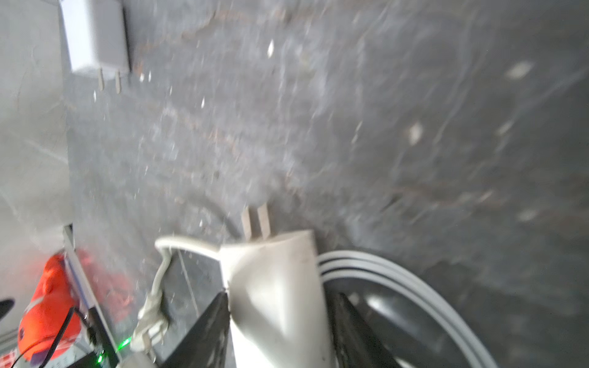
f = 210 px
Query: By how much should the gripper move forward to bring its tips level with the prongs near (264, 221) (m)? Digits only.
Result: 0.033
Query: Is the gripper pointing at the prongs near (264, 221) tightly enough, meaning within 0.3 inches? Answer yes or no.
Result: No.
